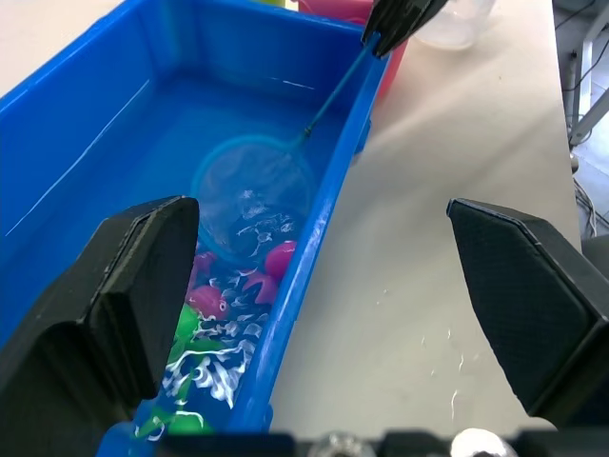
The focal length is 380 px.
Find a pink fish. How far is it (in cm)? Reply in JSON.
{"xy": [206, 299], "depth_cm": 20.5}
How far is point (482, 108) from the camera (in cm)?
35.7
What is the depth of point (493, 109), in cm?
35.5
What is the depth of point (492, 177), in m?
0.30
